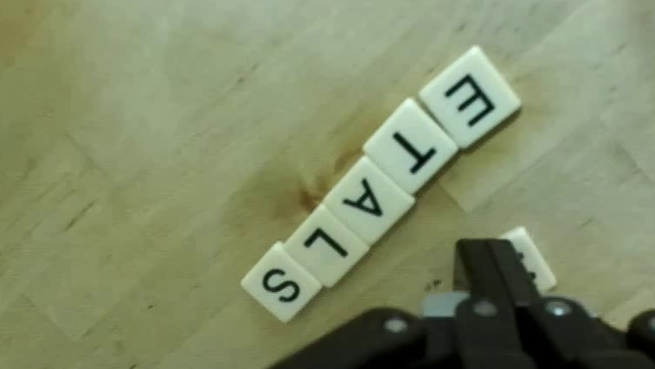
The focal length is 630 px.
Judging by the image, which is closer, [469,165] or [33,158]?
[469,165]

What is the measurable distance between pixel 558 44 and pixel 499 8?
0.017 m

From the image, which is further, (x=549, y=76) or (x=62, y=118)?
(x=62, y=118)

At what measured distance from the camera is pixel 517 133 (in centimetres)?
16.2

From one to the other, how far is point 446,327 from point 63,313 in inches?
5.58

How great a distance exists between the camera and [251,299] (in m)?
0.195

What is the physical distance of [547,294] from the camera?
6.77 inches

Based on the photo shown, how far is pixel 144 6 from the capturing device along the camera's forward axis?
17.6 cm

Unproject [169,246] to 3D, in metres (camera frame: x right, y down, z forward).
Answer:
(-0.048, 0.019, 0.196)

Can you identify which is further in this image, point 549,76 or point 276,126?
point 276,126

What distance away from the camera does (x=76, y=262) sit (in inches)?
8.12

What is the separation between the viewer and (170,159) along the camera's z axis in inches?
7.39

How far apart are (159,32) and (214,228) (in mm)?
57

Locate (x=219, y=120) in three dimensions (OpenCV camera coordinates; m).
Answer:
(-0.030, -0.018, 0.180)

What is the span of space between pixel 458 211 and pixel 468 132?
0.078 ft

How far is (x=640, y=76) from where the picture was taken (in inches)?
5.94

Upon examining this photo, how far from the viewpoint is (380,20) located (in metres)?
0.162
